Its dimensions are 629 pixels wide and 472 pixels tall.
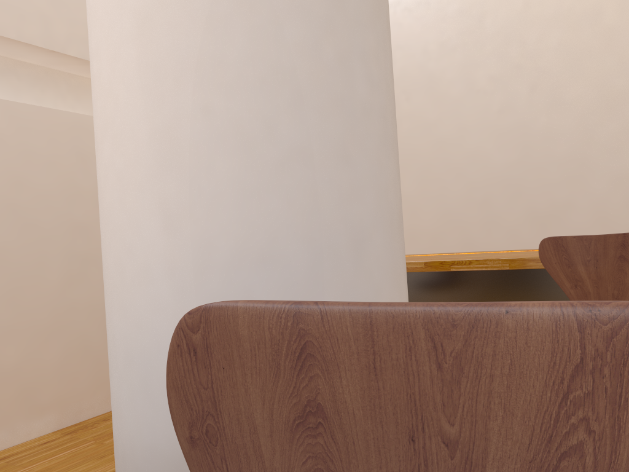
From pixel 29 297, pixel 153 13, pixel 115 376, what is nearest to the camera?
pixel 153 13

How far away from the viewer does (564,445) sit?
0.97 ft

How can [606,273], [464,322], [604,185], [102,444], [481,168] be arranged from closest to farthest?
1. [464,322]
2. [606,273]
3. [102,444]
4. [604,185]
5. [481,168]

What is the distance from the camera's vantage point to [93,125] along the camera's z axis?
255cm

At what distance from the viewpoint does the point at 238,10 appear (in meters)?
0.59

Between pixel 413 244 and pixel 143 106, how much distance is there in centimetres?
465

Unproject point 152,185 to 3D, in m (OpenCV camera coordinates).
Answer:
(-0.18, -0.06, 0.61)

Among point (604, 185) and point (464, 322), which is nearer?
point (464, 322)

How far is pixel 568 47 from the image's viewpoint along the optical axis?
173 inches

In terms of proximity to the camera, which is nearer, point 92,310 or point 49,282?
point 49,282

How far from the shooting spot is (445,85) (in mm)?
4920

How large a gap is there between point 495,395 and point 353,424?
0.10 metres

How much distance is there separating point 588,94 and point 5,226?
4173mm

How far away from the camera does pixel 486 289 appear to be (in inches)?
118

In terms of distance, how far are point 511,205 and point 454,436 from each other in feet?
15.2

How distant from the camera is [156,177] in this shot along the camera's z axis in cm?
61

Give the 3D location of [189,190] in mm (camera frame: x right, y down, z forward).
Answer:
(-137, -49, 597)

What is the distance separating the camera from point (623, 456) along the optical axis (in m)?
0.28

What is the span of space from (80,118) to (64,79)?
340mm

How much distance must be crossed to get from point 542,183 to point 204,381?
4.58m

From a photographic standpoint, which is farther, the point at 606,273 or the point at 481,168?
the point at 481,168

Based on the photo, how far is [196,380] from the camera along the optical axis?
16.8 inches

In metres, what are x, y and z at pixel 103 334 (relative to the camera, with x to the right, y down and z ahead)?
(-0.98, 0.46, 2.53)
